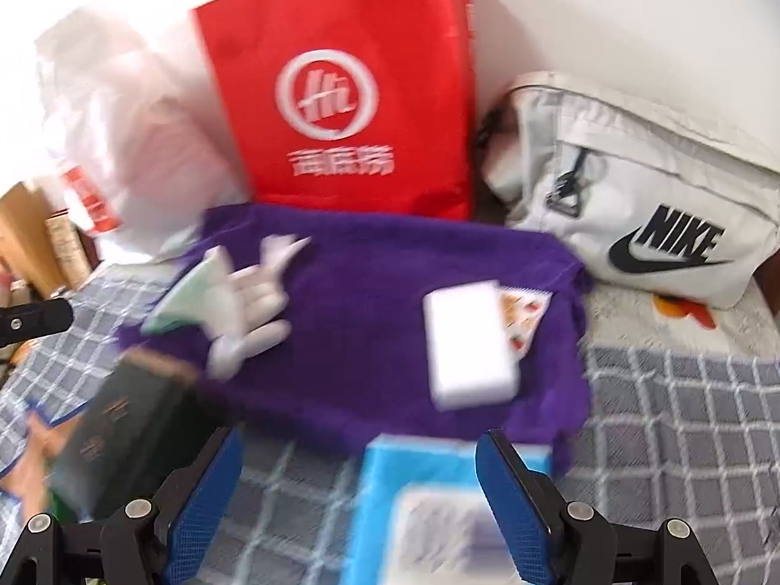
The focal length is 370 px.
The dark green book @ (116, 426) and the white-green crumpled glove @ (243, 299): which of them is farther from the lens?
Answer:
the white-green crumpled glove
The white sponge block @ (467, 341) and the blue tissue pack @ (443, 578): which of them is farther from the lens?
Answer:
the white sponge block
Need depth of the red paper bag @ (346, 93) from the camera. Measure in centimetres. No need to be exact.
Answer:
~26 centimetres
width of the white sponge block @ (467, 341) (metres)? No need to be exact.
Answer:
~0.05 metres
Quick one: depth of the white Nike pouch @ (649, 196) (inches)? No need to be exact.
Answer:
~9 inches
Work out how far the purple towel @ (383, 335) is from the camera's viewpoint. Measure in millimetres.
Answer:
~285 millimetres
